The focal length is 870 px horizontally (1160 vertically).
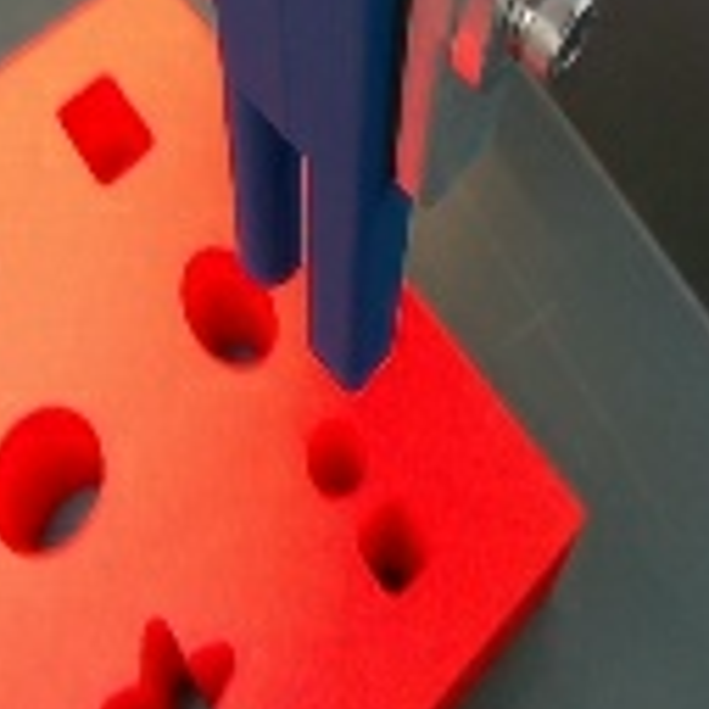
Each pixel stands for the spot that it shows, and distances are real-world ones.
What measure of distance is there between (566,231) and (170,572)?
0.619 ft

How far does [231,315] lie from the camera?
12.05 inches

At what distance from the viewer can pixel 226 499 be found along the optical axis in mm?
258

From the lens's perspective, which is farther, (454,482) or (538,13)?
(454,482)

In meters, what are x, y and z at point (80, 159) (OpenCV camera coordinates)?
(-0.104, -0.055, 0.321)

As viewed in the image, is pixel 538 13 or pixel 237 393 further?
pixel 237 393

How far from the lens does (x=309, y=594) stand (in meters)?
0.250

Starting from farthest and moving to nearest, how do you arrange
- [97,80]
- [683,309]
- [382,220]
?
1. [683,309]
2. [97,80]
3. [382,220]

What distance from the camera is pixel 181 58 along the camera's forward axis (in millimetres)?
318

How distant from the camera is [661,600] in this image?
301 millimetres

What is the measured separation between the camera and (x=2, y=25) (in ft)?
1.280

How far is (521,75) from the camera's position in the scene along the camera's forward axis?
379mm

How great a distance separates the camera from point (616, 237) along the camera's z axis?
350 mm

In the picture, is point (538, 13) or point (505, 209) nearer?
point (538, 13)

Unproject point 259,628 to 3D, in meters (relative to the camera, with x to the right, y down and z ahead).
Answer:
(-0.026, 0.056, 0.246)

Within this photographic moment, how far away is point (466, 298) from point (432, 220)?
2.9 cm

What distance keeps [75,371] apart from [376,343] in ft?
0.421

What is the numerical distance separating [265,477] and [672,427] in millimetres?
153

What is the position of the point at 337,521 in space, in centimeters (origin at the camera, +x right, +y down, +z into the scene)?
(-0.5, 3.5, 25.7)

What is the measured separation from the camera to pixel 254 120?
0.159 metres

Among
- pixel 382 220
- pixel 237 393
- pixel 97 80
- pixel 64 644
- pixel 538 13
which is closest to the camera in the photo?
pixel 538 13

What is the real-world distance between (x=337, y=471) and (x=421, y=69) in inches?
6.74
